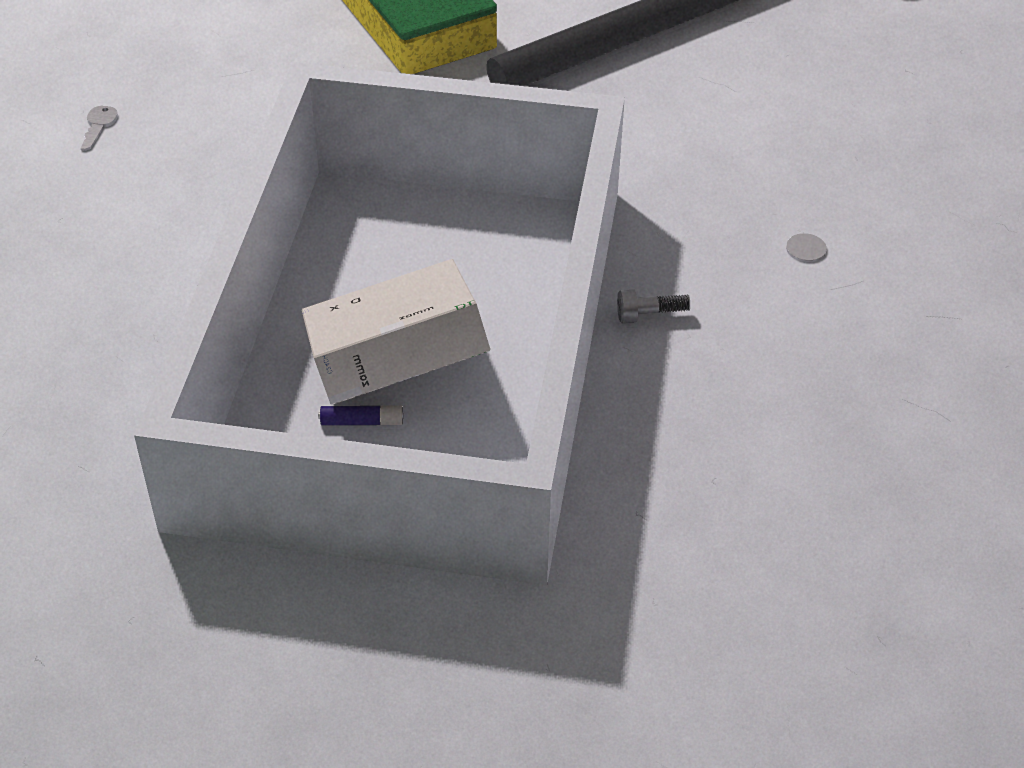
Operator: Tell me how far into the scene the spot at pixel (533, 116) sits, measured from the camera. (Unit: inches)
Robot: 37.6 in
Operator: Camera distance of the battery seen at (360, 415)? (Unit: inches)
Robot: 34.0 in
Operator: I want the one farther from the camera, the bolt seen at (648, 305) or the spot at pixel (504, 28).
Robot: the spot at pixel (504, 28)
